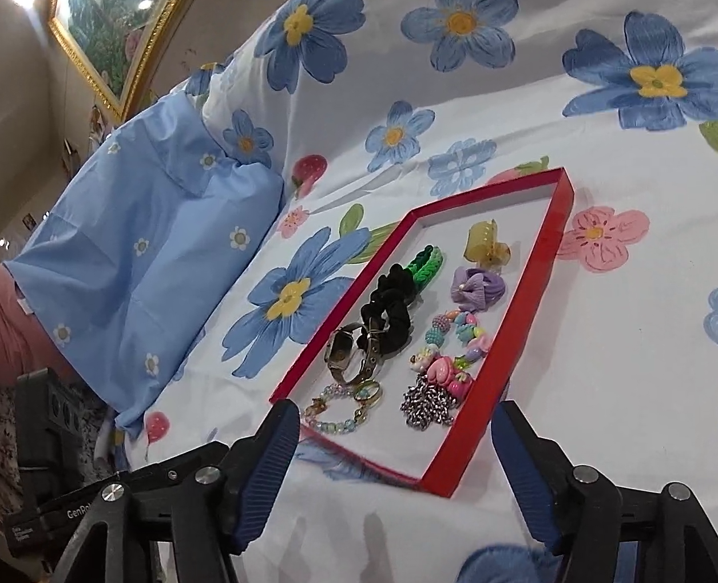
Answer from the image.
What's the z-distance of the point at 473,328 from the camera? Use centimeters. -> 23.7
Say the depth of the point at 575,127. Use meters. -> 0.322
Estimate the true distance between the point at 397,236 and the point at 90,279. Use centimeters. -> 70.7
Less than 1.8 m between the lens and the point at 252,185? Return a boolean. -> true
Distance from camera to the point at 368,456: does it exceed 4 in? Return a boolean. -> true
